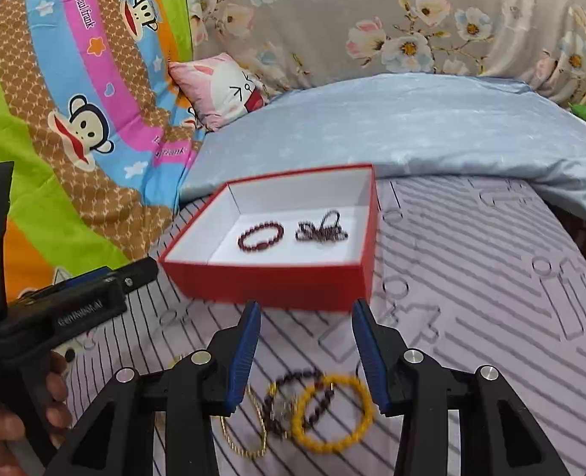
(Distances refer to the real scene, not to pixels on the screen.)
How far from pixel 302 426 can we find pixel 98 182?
1.852 feet

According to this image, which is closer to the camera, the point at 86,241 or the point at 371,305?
the point at 371,305

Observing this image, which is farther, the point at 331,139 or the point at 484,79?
the point at 484,79

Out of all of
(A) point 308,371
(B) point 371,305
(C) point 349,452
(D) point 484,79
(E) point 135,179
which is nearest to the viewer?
(C) point 349,452

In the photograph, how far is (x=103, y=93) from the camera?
1.579 feet

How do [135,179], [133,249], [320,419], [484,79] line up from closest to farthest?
[320,419] → [133,249] → [135,179] → [484,79]

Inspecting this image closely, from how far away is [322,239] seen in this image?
12.71 inches

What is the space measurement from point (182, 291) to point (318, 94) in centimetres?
92.7

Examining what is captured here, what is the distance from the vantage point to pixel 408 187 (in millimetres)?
365

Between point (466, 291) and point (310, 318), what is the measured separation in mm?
154

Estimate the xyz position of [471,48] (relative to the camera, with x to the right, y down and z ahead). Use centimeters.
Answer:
(71.4, -78.4, 67.4)

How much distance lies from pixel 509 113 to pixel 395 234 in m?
0.616

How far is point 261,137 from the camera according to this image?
2.124 ft

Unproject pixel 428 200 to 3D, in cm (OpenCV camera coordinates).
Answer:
(18.6, -5.2, 32.8)

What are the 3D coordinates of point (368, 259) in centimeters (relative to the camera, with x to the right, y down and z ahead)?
(6.7, 1.9, 22.8)

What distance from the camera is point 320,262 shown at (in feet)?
0.978

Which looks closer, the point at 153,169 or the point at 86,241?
the point at 86,241

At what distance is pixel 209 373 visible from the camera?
7.2 centimetres

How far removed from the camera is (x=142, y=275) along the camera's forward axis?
0.541 ft

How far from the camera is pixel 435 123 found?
47.8 centimetres

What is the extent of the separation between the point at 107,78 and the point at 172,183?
0.397m

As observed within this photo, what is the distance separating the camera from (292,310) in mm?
255

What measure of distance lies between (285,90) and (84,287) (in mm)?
1218
